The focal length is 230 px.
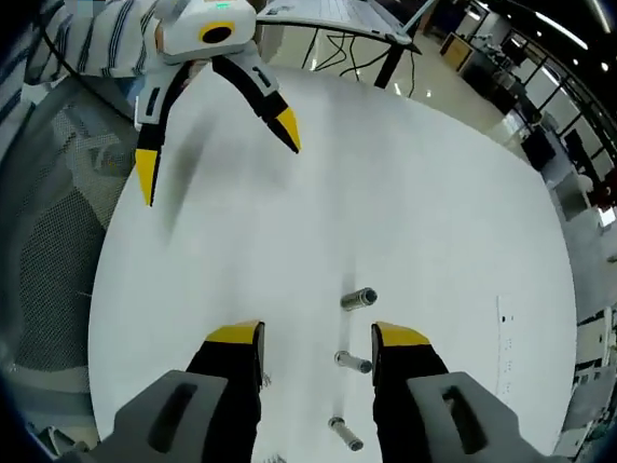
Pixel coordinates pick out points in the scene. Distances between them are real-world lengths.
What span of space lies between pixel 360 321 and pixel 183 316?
7.08 inches

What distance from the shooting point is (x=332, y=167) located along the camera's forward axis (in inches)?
11.60

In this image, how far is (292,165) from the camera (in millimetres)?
283

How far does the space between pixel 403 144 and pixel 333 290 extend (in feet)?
0.923

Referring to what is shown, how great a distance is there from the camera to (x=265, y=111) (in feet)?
0.657

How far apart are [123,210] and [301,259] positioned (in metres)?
0.230

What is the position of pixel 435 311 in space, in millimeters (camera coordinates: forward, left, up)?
(240, -156, -100)

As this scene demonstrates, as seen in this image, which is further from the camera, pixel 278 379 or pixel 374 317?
pixel 374 317

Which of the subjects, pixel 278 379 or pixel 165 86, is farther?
pixel 278 379

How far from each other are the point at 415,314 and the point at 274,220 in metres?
0.196

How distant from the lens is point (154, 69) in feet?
0.407

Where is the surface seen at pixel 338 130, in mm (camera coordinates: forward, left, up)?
(329, -46, 158)

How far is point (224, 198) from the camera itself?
0.813 ft

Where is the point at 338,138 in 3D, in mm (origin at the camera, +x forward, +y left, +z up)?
(320, -44, 139)

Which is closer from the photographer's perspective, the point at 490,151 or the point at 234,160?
the point at 234,160

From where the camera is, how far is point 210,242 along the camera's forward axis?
0.225 meters

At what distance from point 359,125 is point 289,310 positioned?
304 millimetres

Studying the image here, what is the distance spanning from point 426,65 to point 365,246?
13.755ft

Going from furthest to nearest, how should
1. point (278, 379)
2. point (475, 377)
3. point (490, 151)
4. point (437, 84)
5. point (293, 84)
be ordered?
1. point (437, 84)
2. point (490, 151)
3. point (293, 84)
4. point (475, 377)
5. point (278, 379)

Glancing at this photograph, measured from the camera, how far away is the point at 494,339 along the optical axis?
0.235 m

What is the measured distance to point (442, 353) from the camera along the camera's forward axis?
218 mm

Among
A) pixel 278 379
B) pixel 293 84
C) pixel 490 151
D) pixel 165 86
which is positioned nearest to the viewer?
pixel 165 86

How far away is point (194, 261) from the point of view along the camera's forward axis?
21.3cm
